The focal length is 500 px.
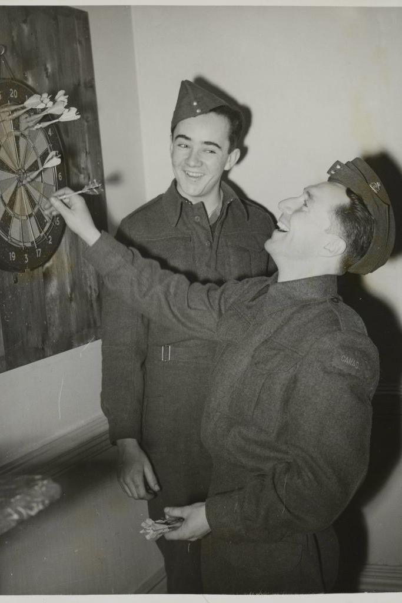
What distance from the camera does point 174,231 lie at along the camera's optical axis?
1357mm

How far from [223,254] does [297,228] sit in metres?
0.37

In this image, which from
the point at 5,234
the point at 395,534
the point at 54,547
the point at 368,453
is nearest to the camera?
the point at 368,453

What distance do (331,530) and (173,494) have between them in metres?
0.45

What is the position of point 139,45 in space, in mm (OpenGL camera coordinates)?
(-175, 726, -1429)

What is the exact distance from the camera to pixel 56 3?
119cm

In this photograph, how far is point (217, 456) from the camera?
1106mm

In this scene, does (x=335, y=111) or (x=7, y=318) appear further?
(x=335, y=111)

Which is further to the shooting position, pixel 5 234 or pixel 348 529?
pixel 348 529

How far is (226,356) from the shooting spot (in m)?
1.08

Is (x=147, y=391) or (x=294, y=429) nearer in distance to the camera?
(x=294, y=429)

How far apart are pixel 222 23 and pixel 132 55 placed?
0.27 m

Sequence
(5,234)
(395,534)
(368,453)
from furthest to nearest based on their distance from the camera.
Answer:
1. (395,534)
2. (5,234)
3. (368,453)

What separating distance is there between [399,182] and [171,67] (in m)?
0.73

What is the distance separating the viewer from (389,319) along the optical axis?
1.54 meters

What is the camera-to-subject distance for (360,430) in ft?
2.96

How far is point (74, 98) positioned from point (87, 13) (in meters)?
0.22

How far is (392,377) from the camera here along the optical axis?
160 cm

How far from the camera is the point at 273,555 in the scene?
107cm

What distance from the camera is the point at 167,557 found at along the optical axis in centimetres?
144

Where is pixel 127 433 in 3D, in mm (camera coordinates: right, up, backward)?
(-194, -346, -1327)

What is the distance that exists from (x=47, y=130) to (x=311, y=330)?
0.80 m

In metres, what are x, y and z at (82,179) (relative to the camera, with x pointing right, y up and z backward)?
(-0.32, 0.33, -1.36)
